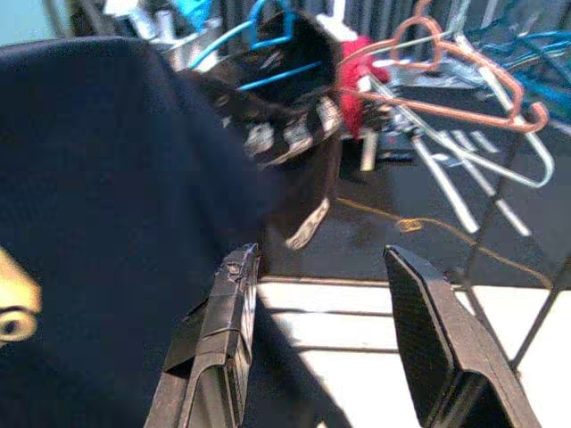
nearest to cam (point (501, 361)|point (362, 397))	point (501, 361)
distance between point (472, 360) and point (362, 397) (millimeters)	932
Euclidean point (501, 361)–point (409, 276) (millimeters)	28
larger camera distance point (376, 405) or point (472, 360)	point (376, 405)
which farther point (460, 340) vs point (336, 350)	point (336, 350)
point (409, 276) observed depth (millimeters)	90
